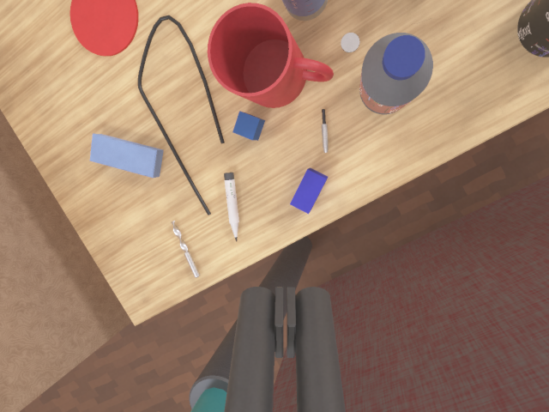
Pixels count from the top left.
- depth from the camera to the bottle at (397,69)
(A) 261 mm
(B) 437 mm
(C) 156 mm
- (A) 261 mm
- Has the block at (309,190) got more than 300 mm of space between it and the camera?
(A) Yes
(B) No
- (A) Yes
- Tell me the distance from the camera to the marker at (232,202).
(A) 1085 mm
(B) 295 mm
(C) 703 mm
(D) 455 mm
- (D) 455 mm
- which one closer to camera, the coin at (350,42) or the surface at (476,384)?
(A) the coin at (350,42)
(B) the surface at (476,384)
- (A) the coin at (350,42)
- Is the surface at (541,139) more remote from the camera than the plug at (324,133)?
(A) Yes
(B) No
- (A) Yes
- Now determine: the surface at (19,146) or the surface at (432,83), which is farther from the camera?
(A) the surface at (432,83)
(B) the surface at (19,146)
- (B) the surface at (19,146)
